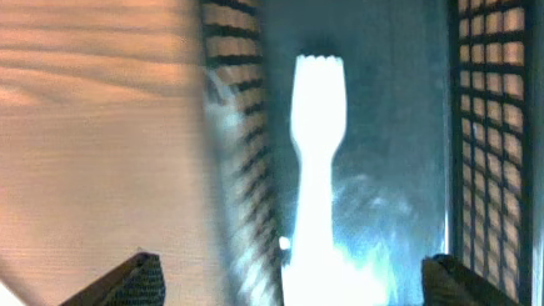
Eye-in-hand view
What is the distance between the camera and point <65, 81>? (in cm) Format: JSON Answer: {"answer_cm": 24.6}
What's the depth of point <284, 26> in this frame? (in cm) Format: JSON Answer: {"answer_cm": 21.7}
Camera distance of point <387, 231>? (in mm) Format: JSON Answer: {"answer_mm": 239}
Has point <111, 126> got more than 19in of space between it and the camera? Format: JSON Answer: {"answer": false}
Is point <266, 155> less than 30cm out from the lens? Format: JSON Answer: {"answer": true}
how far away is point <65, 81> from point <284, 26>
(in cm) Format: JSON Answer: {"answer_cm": 13.7}
